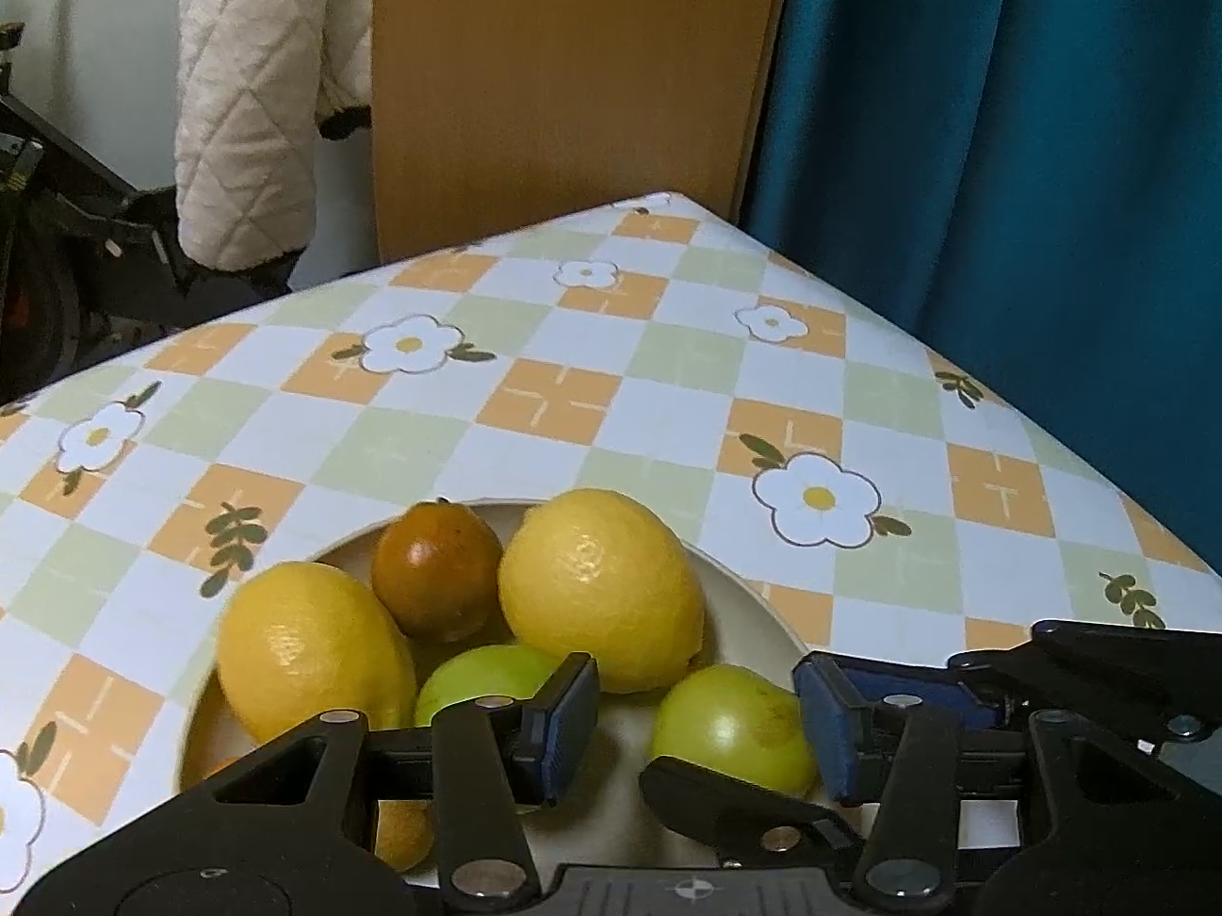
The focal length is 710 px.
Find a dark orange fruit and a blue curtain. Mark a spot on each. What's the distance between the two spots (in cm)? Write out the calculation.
Dark orange fruit: at (437, 570), depth ≈ 19.8 cm
Blue curtain: at (1137, 198), depth ≈ 32.9 cm
Difference in the image plane ≈ 39.3 cm
Depth difference = 32.9 − 19.8 = 13.1 cm
Straight-line distance = √(difference in the image plane² + depth difference²) = √(39.3² + 13.1²) = 41.4 cm
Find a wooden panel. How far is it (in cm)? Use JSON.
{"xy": [572, 47], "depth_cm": 44.0}
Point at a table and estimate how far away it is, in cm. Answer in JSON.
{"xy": [619, 396], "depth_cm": 32.9}
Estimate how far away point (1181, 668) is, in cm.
13.4
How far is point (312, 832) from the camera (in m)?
0.060
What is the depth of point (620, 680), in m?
0.192
